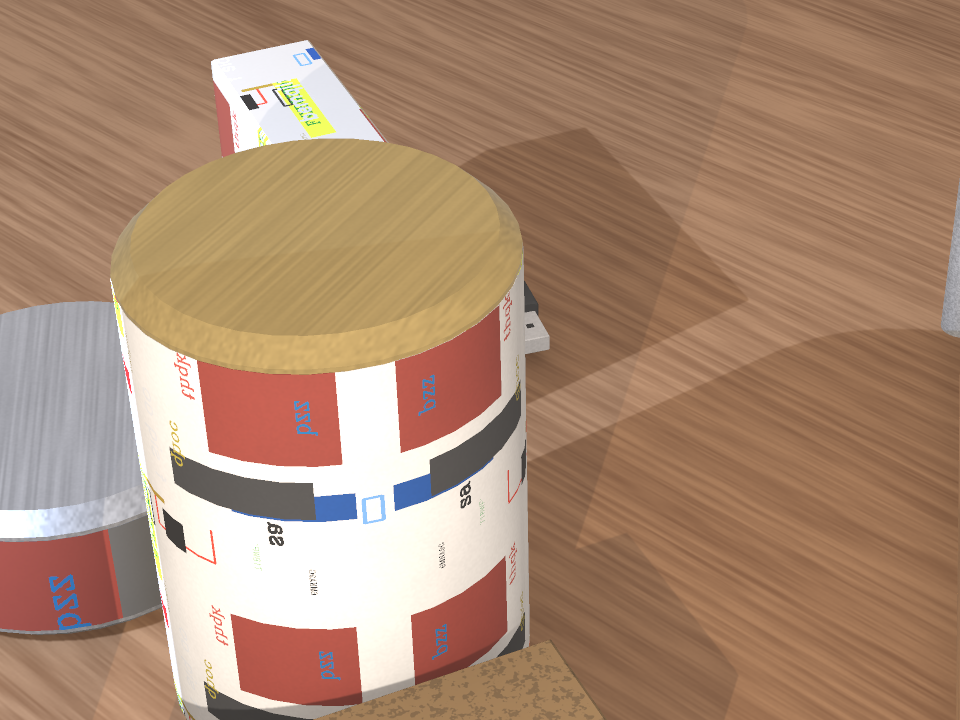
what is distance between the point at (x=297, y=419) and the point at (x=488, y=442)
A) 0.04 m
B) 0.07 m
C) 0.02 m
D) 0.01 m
A)
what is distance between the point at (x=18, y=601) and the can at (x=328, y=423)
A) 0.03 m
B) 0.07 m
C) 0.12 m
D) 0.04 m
C)
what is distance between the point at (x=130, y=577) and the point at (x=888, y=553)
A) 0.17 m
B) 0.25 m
A)
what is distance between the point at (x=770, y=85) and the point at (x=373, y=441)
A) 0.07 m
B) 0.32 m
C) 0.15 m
B)
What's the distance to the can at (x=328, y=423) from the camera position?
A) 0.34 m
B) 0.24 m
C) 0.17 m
A)
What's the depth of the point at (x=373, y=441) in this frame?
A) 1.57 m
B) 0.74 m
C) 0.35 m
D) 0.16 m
C)
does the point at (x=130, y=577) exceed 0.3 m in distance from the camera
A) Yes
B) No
A)
